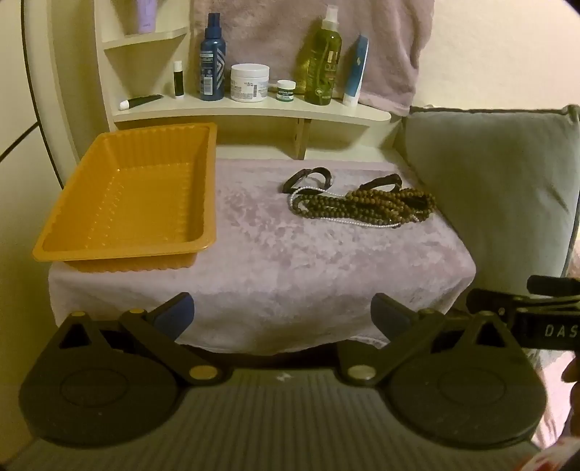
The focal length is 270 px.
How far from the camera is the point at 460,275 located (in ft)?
1.06

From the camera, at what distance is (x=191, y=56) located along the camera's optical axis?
374 mm

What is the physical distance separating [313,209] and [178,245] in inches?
7.73

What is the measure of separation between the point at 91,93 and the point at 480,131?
70.2 cm

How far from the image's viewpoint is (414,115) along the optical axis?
1.543ft

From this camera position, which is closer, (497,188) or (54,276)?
(54,276)

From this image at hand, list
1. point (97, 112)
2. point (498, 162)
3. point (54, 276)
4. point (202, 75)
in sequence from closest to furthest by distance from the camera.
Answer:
point (54, 276)
point (498, 162)
point (202, 75)
point (97, 112)

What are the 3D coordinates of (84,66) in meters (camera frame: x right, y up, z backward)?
(-0.378, 0.311, -0.332)

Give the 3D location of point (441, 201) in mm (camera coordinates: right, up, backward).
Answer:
(272, 50, -404)

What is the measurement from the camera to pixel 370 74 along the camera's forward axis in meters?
0.42

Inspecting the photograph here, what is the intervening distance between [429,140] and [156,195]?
0.47 metres

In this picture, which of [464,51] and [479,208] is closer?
[479,208]

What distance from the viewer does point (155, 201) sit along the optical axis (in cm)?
35.6

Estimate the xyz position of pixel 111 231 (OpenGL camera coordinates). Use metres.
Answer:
(-0.234, -0.001, -0.313)

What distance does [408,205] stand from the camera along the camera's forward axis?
0.40m

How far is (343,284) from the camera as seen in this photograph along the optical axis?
0.30 m

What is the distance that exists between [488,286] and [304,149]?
1.263 ft

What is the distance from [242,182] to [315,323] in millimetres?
230

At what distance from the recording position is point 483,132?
0.32m

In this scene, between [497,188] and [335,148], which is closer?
[497,188]

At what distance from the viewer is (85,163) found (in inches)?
11.94

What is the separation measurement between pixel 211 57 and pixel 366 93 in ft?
0.95

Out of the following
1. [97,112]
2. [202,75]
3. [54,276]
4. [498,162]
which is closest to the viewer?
[54,276]
